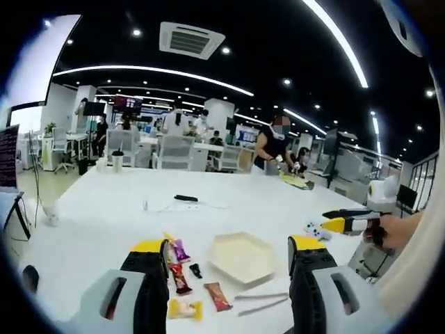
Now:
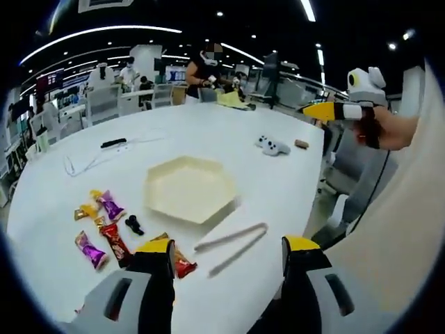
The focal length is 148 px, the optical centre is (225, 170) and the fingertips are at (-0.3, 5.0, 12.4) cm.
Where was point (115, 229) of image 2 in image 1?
[180, 268]
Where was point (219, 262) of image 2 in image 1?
[247, 309]
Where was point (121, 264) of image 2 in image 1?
[178, 291]
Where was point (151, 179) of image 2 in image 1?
[216, 242]
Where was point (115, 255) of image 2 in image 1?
[175, 283]
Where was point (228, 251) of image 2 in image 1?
[256, 304]
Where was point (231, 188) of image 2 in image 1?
[272, 265]
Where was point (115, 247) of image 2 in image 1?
[177, 279]
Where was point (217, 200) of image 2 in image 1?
[259, 271]
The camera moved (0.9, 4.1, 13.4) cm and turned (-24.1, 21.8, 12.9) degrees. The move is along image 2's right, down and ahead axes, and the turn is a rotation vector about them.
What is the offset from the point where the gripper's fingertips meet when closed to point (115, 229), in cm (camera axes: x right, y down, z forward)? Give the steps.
Same point in image 1: (180, 268)
Lens distortion: too large to triangulate
Estimated depth: about 19.9 cm
Right of the camera: about -20.4 cm
Down from the camera: about 10.9 cm
From the fingertips = (right, down, depth) - fingertips = (-20.4, 10.9, 19.9) - (-0.3, 5.0, 12.4) = (-20.1, 5.9, 7.5) cm
Between the fingers? no
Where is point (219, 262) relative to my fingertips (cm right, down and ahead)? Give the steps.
Same point in image 1: (247, 309)
Lens distortion: too large to triangulate
Estimated depth: about 20.5 cm
Right of the camera: about -1.0 cm
Down from the camera: about 14.8 cm
From the fingertips = (right, down, depth) - fingertips = (-1.0, 14.8, 20.5) - (-0.3, 5.0, 12.4) = (-0.7, 9.8, 8.1) cm
Between the fingers? no
